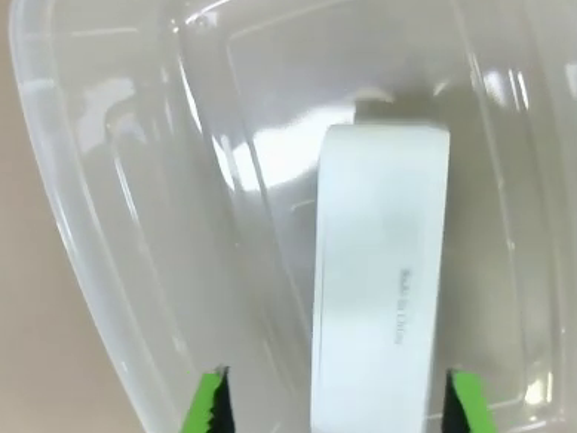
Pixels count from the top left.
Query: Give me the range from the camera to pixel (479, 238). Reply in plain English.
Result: That's 26.2 centimetres.
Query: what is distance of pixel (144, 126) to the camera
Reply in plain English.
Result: I'd estimate 23.5 centimetres.
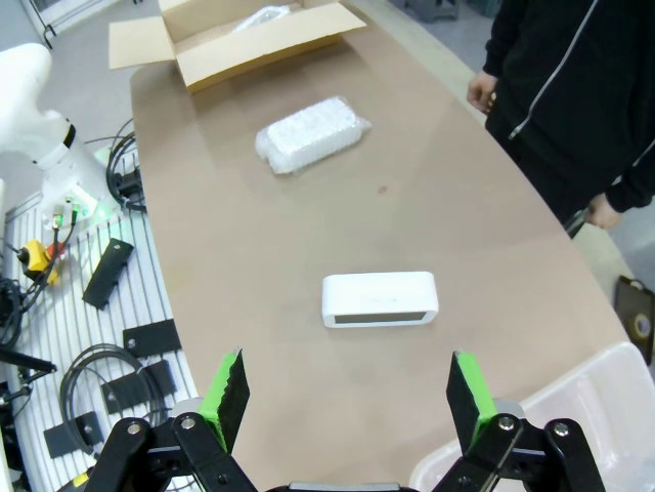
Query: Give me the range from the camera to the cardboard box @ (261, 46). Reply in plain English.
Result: That's 57.3 centimetres.
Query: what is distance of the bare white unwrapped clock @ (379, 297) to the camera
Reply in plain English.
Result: I'd estimate 41.4 centimetres.
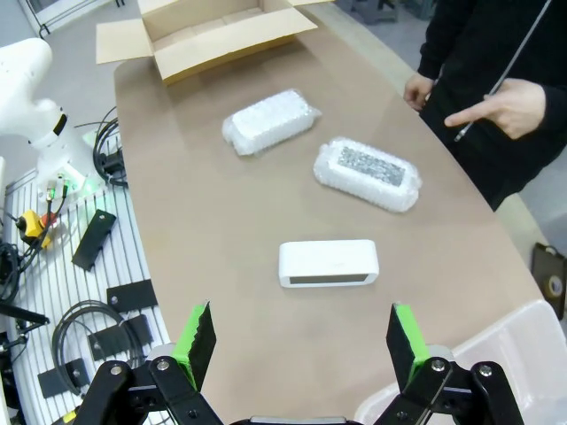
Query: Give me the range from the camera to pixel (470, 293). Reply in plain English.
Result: That's 45.4 centimetres.
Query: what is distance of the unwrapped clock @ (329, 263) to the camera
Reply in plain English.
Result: I'd estimate 41.6 centimetres.
